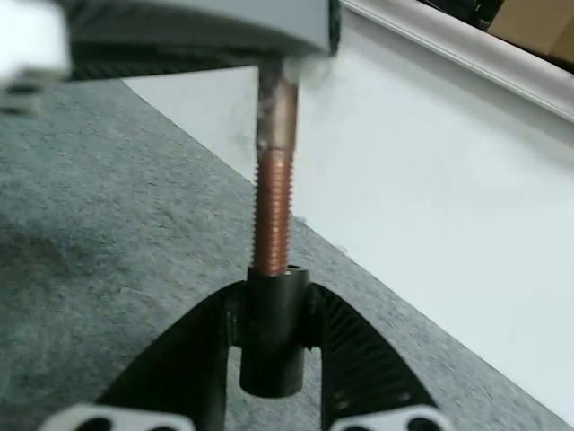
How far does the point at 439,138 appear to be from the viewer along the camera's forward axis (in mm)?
412

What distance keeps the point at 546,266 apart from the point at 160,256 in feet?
1.141

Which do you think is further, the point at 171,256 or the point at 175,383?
the point at 171,256

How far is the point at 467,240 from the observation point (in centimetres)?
41.2

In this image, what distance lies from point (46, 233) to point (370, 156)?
0.315 metres

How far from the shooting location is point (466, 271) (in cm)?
41.6

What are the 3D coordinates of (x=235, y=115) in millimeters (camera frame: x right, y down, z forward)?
(-81, -132, 531)

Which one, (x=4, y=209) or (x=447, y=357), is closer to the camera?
(x=4, y=209)

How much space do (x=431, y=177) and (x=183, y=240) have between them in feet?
0.839

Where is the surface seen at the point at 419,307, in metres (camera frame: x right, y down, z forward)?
(0.133, 0.100, 0.444)

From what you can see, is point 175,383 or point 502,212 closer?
point 175,383

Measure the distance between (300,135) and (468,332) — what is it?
0.287m

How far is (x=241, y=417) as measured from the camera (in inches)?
8.89

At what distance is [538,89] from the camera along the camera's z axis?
13.51 inches

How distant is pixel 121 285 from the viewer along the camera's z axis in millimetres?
267

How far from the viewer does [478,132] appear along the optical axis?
393mm

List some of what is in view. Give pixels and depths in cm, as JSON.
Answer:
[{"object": "black sleeve", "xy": [269, 337], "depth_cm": 11.6}]

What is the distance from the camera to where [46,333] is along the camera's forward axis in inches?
8.37
